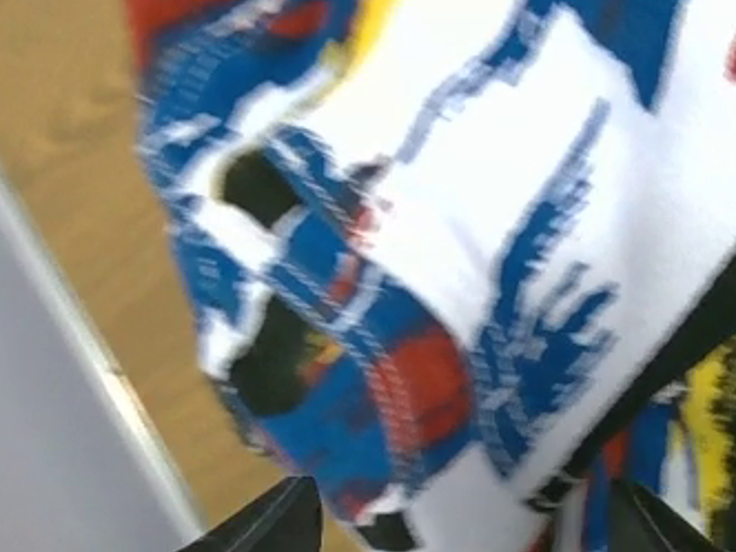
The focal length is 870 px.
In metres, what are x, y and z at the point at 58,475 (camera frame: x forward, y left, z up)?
(0.332, 0.113, -0.074)

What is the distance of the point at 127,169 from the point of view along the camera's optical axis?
293mm

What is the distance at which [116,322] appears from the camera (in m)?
0.308

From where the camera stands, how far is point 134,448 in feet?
1.117

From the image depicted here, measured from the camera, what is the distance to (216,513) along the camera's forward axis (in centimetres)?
30.4

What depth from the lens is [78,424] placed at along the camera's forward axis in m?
0.348

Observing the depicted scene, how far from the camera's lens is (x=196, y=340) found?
0.293 m

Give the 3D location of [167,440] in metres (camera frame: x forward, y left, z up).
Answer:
(0.308, 0.068, -0.057)

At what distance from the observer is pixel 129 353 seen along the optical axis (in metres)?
0.308

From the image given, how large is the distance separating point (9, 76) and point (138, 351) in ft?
0.316

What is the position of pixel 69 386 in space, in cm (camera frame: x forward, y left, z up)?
(35.1, 11.4, -4.4)

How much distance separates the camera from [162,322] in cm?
29.8

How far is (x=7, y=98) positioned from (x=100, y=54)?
0.042 meters

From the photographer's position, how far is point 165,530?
1.128 feet
